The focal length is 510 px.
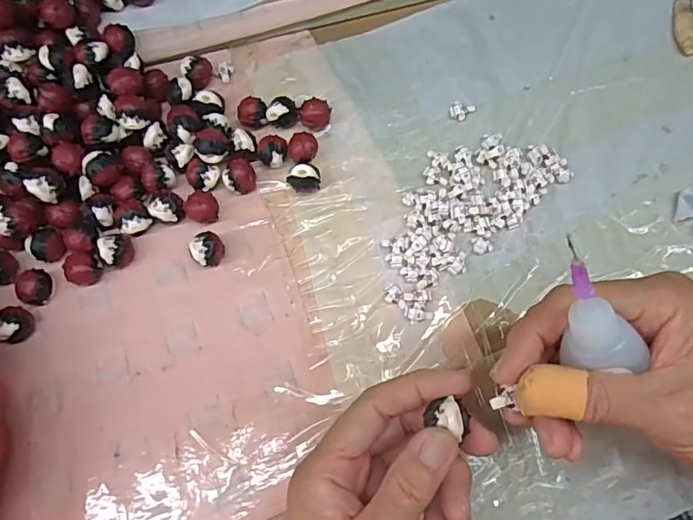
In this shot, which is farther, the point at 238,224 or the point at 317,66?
the point at 317,66

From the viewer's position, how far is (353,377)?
28.4cm

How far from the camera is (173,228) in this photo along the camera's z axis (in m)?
0.320

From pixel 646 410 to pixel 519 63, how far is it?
0.258 m

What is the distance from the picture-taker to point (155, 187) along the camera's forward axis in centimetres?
31.5

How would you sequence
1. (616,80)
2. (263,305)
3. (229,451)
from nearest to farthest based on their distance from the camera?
(229,451) < (263,305) < (616,80)

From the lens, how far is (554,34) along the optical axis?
1.190 feet

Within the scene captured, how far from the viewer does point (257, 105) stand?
33.1 cm

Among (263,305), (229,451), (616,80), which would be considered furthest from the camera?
(616,80)

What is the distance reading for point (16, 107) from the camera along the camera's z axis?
12.62 inches

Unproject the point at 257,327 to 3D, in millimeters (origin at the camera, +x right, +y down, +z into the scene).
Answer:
(-52, 40, 299)

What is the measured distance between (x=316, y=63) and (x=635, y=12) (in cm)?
23.6

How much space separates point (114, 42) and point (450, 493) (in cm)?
33.3

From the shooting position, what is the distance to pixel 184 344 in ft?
0.975

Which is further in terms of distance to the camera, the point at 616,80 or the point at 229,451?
the point at 616,80

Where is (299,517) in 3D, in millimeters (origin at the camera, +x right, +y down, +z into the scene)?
(-19, 102, 199)

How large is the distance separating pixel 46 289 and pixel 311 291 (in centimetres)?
15.5

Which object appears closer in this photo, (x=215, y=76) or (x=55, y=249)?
(x=55, y=249)

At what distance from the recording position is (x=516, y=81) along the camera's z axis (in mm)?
348

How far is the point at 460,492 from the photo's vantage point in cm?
21.3

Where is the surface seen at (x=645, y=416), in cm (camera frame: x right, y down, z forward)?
(11.2, 5.8, 18.3)

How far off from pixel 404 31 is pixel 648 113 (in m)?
0.178

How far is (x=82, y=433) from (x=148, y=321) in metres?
0.069
